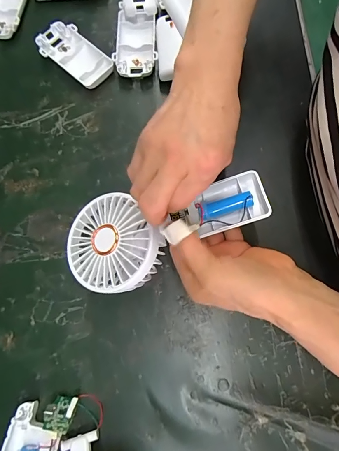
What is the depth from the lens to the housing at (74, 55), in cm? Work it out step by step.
Edges: (46, 29), (103, 81)
Real size parallel to the image plane ≈ 9.1 cm
Size in the image = √((103 − 46)² + (81 − 29)²) = 77 px
Focal length ≈ 320 px
Depth = focal length × real size ÷ size in the image = 320 × 9.1 ÷ 77 = 37.8 cm
